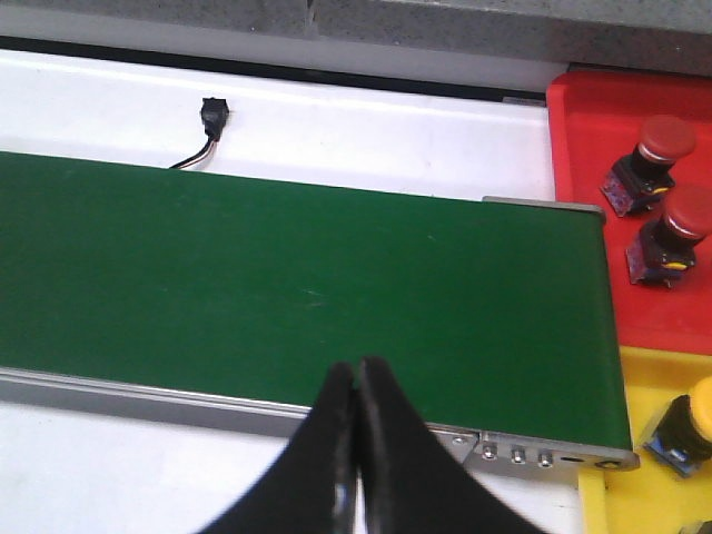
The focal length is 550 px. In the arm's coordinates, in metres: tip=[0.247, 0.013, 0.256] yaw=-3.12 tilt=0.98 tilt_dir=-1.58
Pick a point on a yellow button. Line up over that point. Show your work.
Yellow button: pixel (701, 394)
Going straight down, the gripper lands: below the picture
Offset right in the picture: about 0.179 m
Offset up in the picture: about 0.064 m
Picture right, in the arm's axes = (cos(yaw), sin(yaw)) = (cos(-3.12), sin(-3.12)) = (-1.000, -0.022)
Picture up, in the arm's axes = (-sin(yaw), cos(yaw)) = (0.022, -1.000)
Move = offset right * picture right + offset up * picture up = 0.179 * (-1.000, -0.022) + 0.064 * (0.022, -1.000) = (-0.178, -0.068) m
Goal = tip + move = (0.247, 0.013) + (-0.178, -0.068) = (0.069, -0.055) m
Distance to move = sqrt((-0.178)^2 + (-0.068)^2) = 0.191 m
Lined up to begin with (within 0.02 m)? 0.191 >= 0.02, so no
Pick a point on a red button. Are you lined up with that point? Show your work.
Red button: pixel (669, 138)
Going straight down, the gripper lands: below the picture
Offset right in the picture: about 0.214 m
Offset up in the picture: about 0.237 m
Picture right, in the arm's axes = (cos(yaw), sin(yaw)) = (cos(-3.12), sin(-3.12)) = (-1.000, -0.022)
Picture up, in the arm's axes = (-sin(yaw), cos(yaw)) = (0.022, -1.000)
Move = offset right * picture right + offset up * picture up = 0.214 * (-1.000, -0.022) + 0.237 * (0.022, -1.000) = (-0.209, -0.242) m
Goal = tip + move = (0.247, 0.013) + (-0.209, -0.242) = (0.038, -0.229) m
Distance to move = sqrt((-0.209)^2 + (-0.242)^2) = 0.320 m
Lined up (within 0.02 m)? 0.320 >= 0.02, so no
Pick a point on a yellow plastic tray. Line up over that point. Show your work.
Yellow plastic tray: pixel (649, 500)
Going straight down, the gripper lands: below the picture
Offset right in the picture: about 0.175 m
Offset up in the picture: about 0.028 m
Picture right, in the arm's axes = (cos(yaw), sin(yaw)) = (cos(-3.12), sin(-3.12)) = (-1.000, -0.022)
Picture up, in the arm's axes = (-sin(yaw), cos(yaw)) = (0.022, -1.000)
Move = offset right * picture right + offset up * picture up = 0.175 * (-1.000, -0.022) + 0.028 * (0.022, -1.000) = (-0.174, -0.032) m
Goal = tip + move = (0.247, 0.013) + (-0.174, -0.032) = (0.073, -0.019) m
Distance to move = sqrt((-0.174)^2 + (-0.032)^2) = 0.177 m
Lined up to begin with (within 0.02 m)? 0.177 >= 0.02, so no
